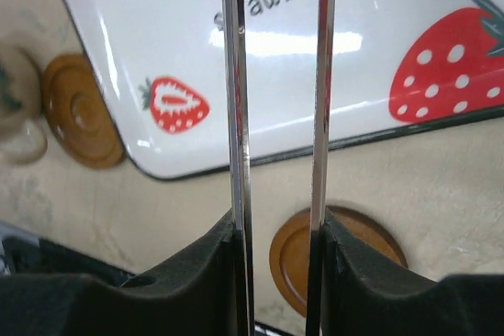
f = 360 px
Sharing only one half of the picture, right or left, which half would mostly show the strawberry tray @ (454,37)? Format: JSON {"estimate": "right"}
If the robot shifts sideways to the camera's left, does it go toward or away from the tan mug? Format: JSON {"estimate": "toward"}
